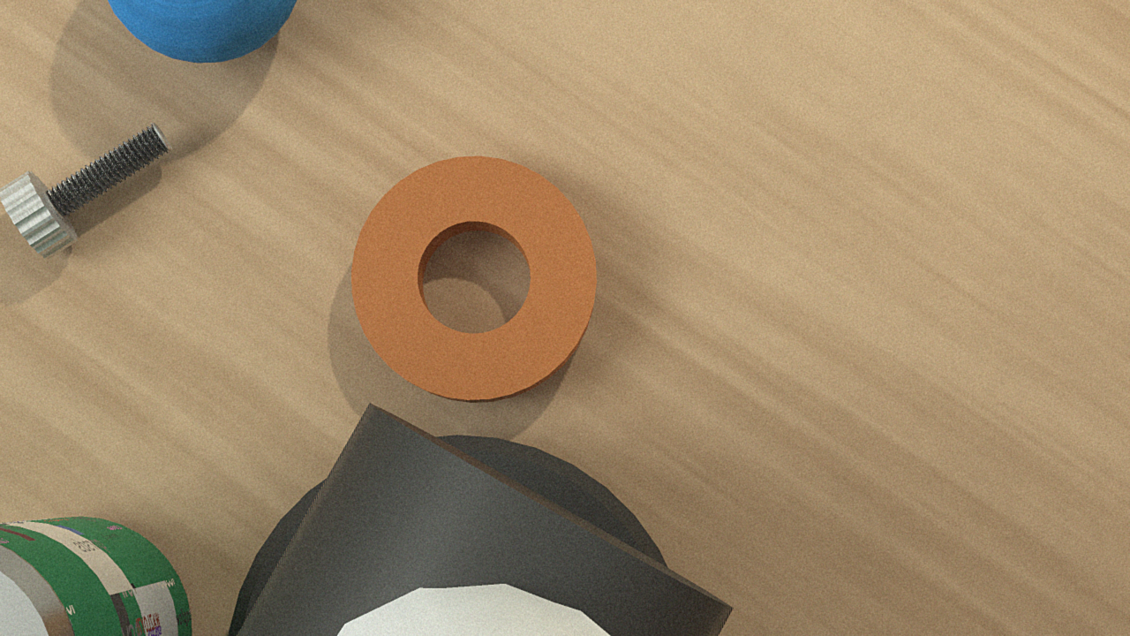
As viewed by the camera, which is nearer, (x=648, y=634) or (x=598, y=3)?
(x=648, y=634)

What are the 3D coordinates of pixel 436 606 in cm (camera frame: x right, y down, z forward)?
(-2.5, 5.6, 33.2)

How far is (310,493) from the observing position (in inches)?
18.29

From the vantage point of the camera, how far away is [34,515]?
49.6 centimetres

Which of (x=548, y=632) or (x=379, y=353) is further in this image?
(x=379, y=353)

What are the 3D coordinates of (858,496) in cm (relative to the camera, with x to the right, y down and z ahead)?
(8.5, 5.2, 49.6)

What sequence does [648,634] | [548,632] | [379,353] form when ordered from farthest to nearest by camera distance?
[379,353]
[648,634]
[548,632]

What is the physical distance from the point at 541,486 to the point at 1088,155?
19.1 centimetres

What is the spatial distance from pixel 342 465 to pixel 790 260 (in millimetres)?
176

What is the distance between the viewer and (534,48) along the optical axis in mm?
508

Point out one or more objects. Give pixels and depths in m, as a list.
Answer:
- bolt (55,204): 0.488 m

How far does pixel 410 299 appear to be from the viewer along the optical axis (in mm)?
482

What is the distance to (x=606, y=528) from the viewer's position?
0.461m

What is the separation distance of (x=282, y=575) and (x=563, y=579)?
6.7 cm

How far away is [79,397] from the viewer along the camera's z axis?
49.9 cm

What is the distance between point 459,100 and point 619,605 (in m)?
0.203

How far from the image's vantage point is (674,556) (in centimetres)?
49.5

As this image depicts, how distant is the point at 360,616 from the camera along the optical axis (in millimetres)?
352
